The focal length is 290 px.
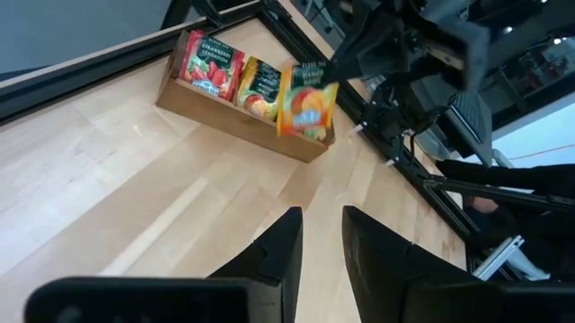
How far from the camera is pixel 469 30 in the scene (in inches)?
8.31

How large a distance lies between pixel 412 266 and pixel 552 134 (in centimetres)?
332.3

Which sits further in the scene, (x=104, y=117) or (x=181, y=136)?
(x=181, y=136)

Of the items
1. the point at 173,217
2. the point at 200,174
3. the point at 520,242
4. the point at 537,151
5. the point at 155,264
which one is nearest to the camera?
the point at 155,264

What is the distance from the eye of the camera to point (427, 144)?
797 mm

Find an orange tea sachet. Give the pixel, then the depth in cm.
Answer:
(305,106), 30.8 cm

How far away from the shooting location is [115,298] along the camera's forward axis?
1.37 inches

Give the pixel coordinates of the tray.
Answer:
[235,121]

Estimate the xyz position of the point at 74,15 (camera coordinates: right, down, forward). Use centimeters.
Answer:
(-96.6, -66.5, 128.6)

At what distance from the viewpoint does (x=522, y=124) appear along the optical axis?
266.4cm

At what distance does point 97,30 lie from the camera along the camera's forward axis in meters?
1.326

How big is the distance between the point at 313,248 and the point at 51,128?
0.321 m

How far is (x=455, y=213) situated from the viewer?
0.690 metres

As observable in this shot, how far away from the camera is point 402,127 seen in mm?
604

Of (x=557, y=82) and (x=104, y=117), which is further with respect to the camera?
(x=557, y=82)

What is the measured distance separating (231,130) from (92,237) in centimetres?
20.4

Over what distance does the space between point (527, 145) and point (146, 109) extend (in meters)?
3.248

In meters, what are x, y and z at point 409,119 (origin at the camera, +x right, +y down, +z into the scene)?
(0.241, -0.091, 0.588)

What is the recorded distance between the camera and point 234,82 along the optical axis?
374mm
